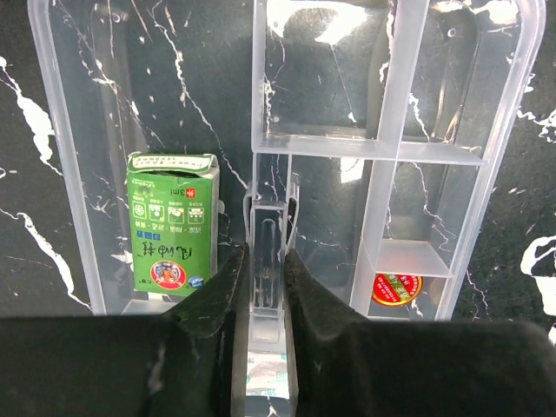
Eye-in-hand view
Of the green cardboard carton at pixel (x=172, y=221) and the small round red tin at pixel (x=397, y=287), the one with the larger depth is the small round red tin.
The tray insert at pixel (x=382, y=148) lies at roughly 13.3 centimeters from the camera.
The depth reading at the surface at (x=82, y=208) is 16.0 centimeters.
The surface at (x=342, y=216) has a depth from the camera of 15.3 centimeters.
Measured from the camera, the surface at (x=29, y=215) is 16.4 centimeters away.
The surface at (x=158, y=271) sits 12.9 centimeters from the camera.
